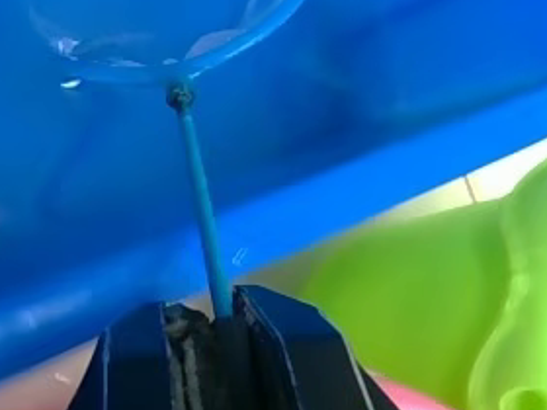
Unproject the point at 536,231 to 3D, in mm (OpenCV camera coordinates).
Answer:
(52, 6, 162)

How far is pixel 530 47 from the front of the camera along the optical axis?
0.201 m

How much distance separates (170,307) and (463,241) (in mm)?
103

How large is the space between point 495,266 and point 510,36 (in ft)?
0.219

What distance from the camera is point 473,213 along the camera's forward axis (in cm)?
18.2

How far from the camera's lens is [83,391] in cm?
6.9

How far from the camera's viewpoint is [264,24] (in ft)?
0.632

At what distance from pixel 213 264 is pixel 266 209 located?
1.30 inches

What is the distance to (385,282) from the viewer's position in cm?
18.6

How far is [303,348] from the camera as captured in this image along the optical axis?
73mm

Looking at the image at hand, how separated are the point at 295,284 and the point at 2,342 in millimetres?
108

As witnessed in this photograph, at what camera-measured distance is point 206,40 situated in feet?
0.612

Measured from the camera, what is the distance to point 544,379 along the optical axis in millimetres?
152

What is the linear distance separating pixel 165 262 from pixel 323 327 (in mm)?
44

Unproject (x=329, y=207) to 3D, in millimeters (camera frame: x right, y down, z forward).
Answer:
(10, 1, 146)

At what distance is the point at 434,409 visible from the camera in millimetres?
137

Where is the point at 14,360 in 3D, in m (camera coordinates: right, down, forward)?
(-0.035, 0.021, 0.100)
